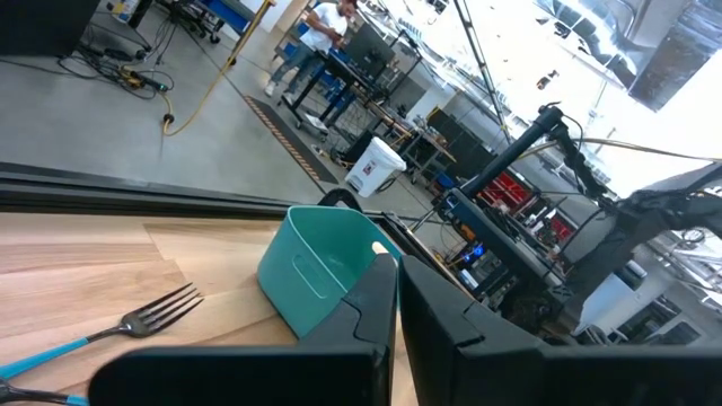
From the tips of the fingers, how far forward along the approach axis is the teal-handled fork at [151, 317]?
Close to 11.8 cm.
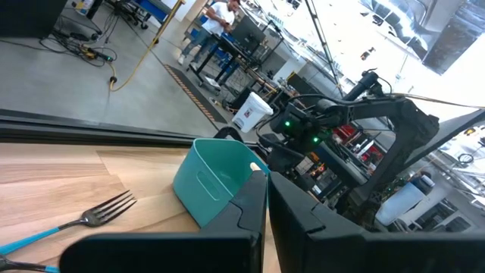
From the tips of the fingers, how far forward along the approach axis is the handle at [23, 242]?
Close to 5.5 cm.
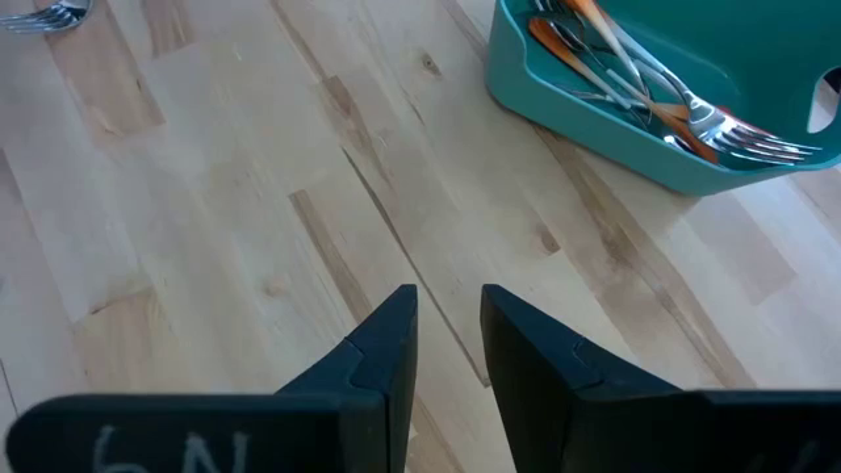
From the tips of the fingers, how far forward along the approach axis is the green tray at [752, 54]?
Close to 22.9 cm.
